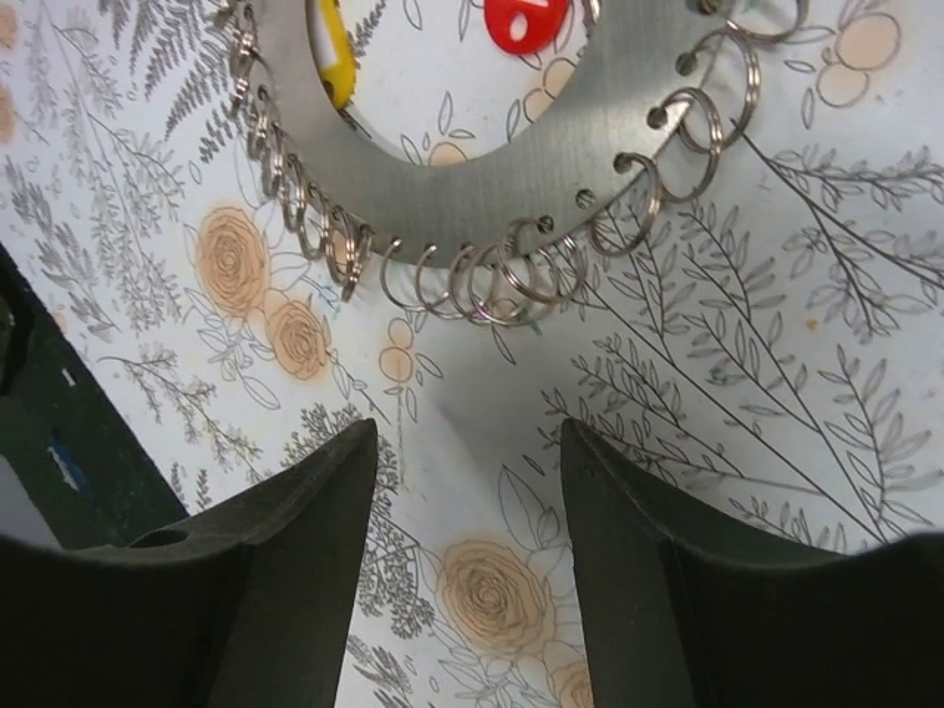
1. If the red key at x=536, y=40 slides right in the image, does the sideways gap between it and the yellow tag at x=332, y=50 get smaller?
No.
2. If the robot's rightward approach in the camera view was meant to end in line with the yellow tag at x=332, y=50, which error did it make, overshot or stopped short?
Overshot.
